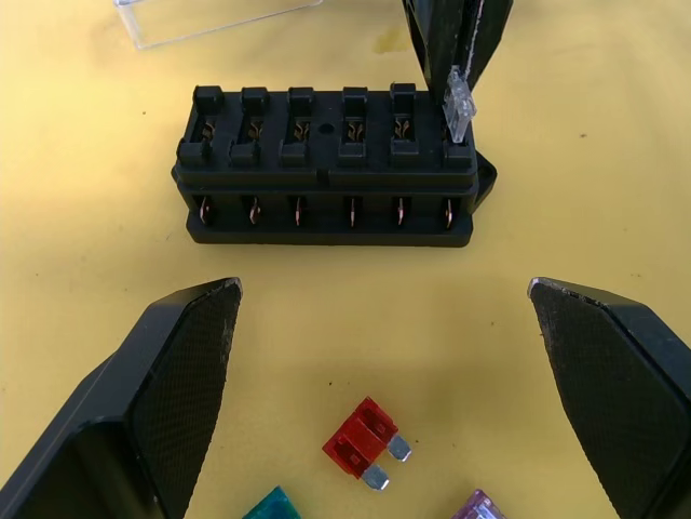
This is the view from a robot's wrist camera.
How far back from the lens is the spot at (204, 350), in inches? 3.1 inches
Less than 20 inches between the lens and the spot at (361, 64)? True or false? true
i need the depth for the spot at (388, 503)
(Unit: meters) 0.117 meters
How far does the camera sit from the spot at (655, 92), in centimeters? 18.0 centimeters
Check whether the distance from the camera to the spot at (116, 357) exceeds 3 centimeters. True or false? true
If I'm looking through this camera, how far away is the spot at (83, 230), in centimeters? 15.5 centimeters
